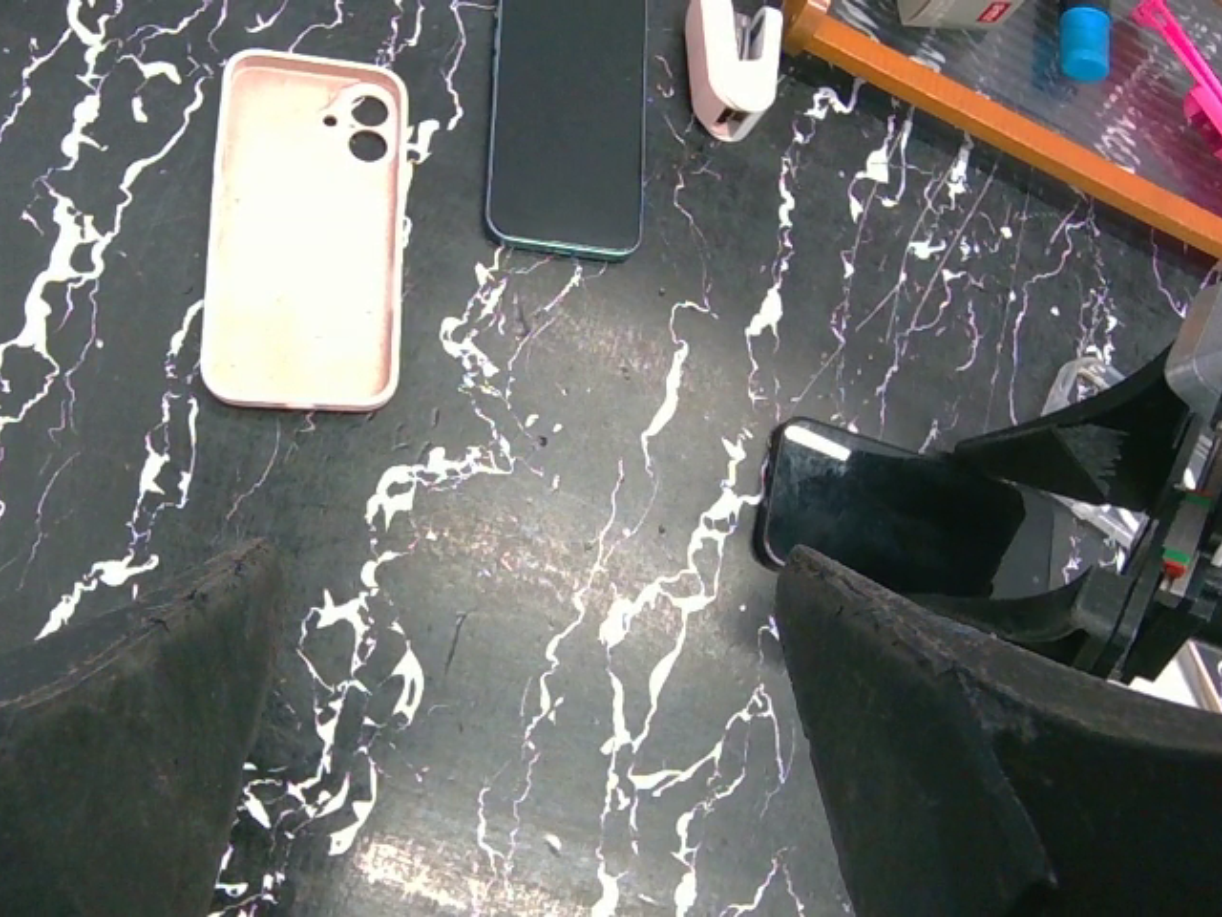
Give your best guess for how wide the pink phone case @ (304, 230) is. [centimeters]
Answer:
7.9 cm
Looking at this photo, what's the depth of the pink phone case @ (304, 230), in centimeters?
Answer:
34.1 cm
